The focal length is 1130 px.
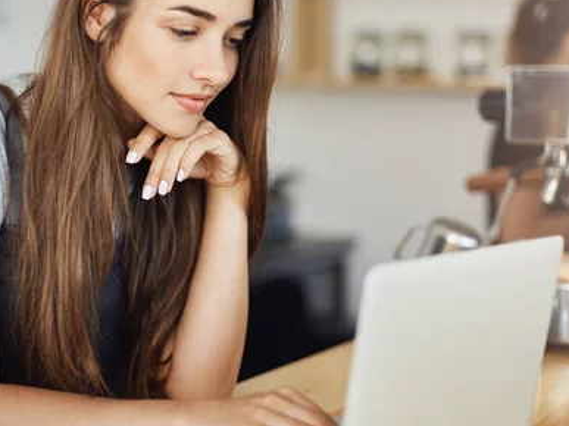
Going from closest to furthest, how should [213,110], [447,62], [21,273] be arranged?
[21,273], [213,110], [447,62]

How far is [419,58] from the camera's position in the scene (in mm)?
3926

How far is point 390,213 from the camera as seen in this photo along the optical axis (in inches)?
166

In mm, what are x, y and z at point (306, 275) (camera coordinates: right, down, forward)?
(75, 212, 3845)

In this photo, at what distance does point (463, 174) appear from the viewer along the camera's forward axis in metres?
4.05

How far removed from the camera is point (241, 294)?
4.98 ft

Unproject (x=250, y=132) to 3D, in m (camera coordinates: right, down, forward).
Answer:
(-0.05, -0.11, 1.57)

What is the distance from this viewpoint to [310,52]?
412cm

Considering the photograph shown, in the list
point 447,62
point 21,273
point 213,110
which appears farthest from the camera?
point 447,62

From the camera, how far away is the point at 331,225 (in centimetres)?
432

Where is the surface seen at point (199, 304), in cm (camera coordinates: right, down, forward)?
(-11, 12, 150)

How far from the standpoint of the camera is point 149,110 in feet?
4.69

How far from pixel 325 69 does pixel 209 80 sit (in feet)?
8.96

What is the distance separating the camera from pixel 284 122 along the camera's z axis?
4.32 meters

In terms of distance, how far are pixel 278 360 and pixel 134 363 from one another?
2.32 metres

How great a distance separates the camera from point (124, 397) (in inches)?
59.1

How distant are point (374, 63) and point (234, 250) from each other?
2.58 metres

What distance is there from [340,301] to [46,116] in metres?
2.78

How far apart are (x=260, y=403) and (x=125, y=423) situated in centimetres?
15

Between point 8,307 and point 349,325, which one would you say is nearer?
point 8,307

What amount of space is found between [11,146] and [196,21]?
27cm

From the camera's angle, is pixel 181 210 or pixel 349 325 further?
pixel 349 325
